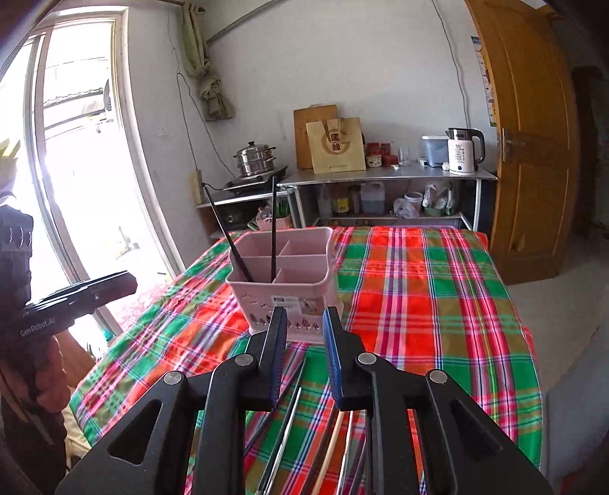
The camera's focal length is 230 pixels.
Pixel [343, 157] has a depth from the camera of 125.8 cm.
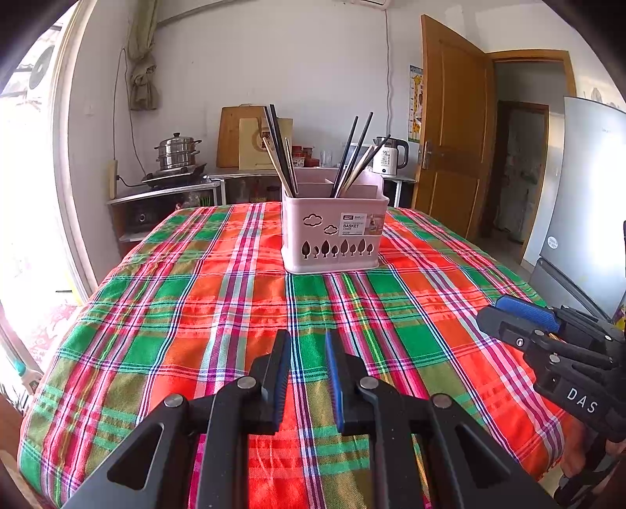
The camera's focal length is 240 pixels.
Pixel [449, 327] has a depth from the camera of 25.1 cm.
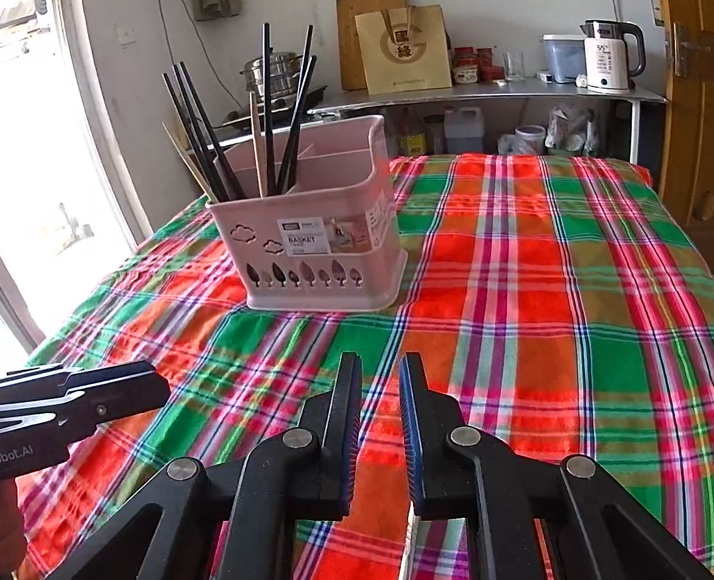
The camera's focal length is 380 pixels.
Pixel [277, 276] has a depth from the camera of 32.6 cm.
